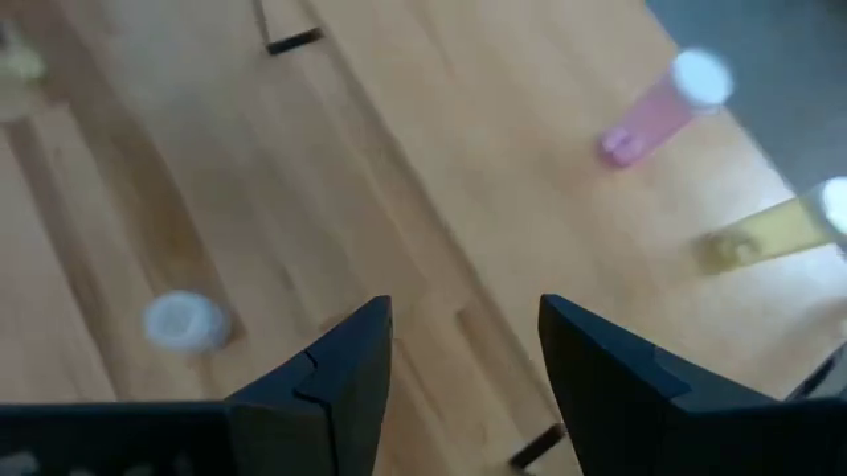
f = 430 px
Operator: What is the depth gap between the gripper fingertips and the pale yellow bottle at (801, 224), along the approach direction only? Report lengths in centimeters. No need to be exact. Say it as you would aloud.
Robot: eight centimetres
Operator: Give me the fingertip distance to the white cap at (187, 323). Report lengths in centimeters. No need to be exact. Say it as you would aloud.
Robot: twenty-one centimetres
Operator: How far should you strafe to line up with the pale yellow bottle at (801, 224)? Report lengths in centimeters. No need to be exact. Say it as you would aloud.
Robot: fifteen centimetres to the right
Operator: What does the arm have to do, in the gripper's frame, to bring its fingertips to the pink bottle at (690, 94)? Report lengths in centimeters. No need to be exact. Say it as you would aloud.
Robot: nine centimetres to the right, five centimetres up, nine centimetres forward
